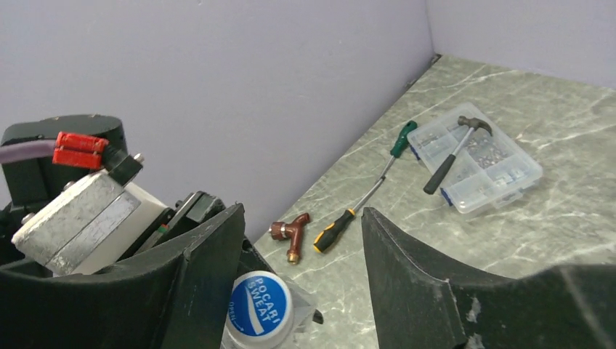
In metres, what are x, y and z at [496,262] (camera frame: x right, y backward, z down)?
(0.269, -0.460, 0.132)

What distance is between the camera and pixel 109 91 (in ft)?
1.518

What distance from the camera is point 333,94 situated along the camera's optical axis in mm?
681

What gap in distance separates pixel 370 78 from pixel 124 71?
1.594 feet

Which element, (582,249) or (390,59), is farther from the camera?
(390,59)

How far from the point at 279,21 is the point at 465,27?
41.7 cm

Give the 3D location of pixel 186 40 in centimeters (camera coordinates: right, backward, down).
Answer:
(-19.9, -48.9, -20.7)

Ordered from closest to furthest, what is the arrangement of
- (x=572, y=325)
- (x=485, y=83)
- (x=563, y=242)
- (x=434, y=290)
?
(x=572, y=325) → (x=434, y=290) → (x=563, y=242) → (x=485, y=83)

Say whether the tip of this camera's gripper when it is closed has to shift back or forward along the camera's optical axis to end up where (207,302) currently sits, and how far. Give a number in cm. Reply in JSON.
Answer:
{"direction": "back", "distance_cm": 5.0}

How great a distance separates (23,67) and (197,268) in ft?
1.622

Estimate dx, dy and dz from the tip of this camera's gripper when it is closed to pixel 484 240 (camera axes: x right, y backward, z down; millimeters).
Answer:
(270, -337, 86)

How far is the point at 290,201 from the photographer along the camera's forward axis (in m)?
0.733

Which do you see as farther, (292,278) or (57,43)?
(292,278)

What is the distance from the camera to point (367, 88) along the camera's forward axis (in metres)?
0.725

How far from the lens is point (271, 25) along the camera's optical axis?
54.9 cm

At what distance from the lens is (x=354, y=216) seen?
24.31 inches

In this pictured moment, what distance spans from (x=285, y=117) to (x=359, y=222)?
25.5cm

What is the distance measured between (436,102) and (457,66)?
116 millimetres

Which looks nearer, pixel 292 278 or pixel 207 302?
pixel 207 302

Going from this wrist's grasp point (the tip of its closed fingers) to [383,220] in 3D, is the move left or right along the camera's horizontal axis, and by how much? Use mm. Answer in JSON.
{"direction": "right", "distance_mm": 32}

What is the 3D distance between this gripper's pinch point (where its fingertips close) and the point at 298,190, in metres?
0.585

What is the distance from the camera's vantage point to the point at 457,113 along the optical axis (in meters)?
0.591

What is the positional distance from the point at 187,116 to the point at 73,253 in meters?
0.436

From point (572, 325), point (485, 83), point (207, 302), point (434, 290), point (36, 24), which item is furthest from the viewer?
point (485, 83)

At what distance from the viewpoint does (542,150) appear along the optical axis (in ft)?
1.718

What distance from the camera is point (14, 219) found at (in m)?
0.207

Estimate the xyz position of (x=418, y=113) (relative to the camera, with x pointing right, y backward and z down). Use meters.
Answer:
(0.233, -0.703, -0.134)
